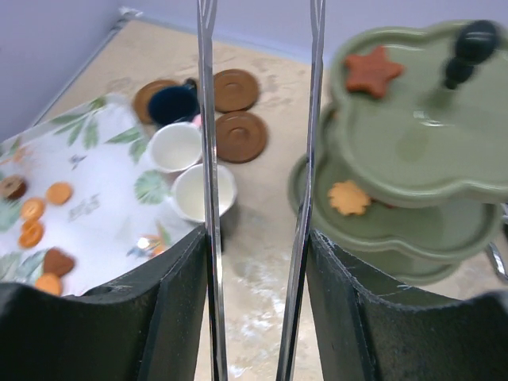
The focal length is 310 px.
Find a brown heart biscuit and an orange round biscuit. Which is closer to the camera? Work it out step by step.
Brown heart biscuit: pixel (59, 263), depth ~ 47.4 cm
Orange round biscuit: pixel (59, 194), depth ~ 53.1 cm
Compare the depths: 47.4 < 53.1
Closer to the camera: brown heart biscuit
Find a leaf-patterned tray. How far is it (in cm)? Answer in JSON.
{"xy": [90, 147], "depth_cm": 57.7}
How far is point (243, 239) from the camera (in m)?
0.491
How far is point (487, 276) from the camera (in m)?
0.444
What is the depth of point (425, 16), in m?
0.504
